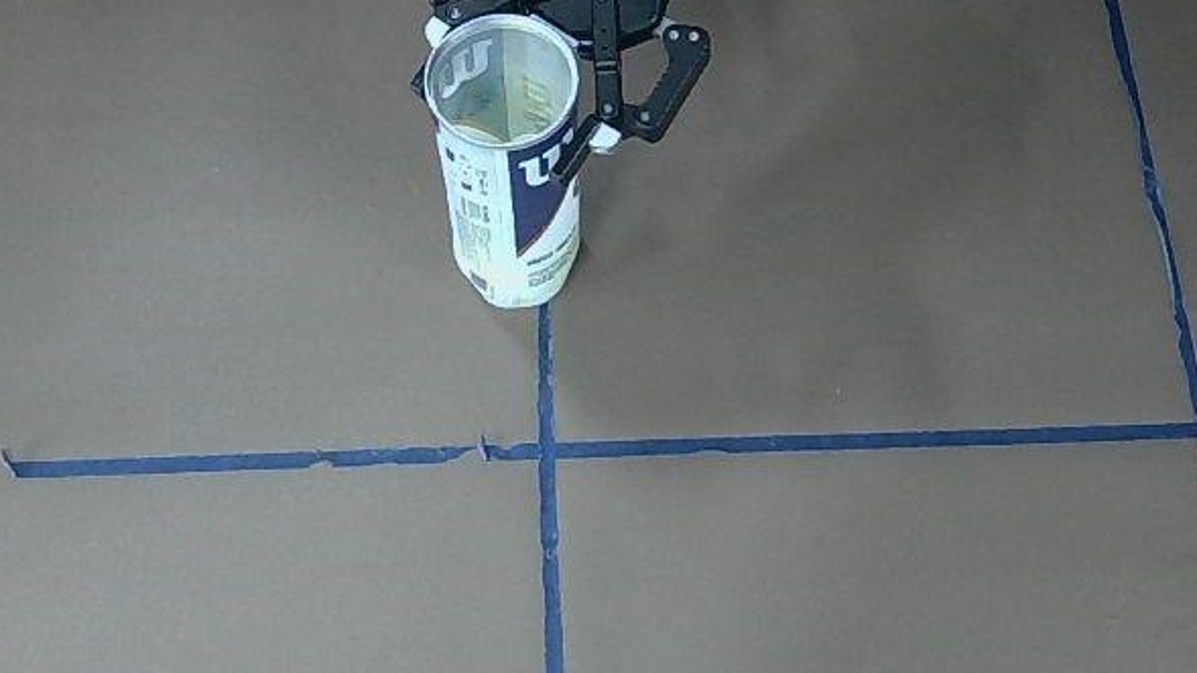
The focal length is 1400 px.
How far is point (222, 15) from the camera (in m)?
0.949
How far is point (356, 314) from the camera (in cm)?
86.5
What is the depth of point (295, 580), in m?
0.794
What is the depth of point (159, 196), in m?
0.889
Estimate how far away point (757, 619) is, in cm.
79.5
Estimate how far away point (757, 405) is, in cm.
85.0
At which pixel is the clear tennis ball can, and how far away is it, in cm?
(502, 88), 76.4 cm
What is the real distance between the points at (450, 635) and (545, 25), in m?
0.341
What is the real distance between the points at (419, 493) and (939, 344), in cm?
33.2
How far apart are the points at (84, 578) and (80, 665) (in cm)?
4.8
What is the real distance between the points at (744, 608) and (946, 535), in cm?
12.8
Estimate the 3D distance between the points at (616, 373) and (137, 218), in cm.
31.8
